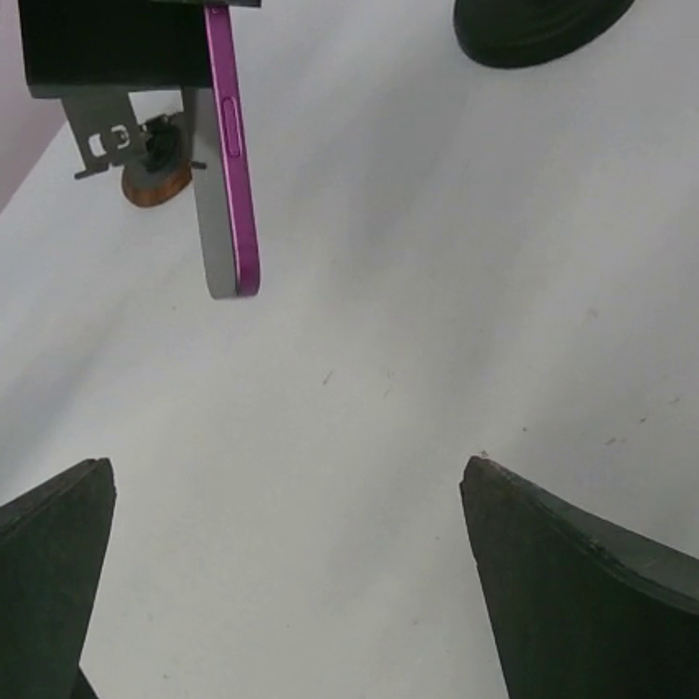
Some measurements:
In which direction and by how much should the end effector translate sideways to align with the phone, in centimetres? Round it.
2 to the left

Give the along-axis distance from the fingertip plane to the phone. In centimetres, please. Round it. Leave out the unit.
11

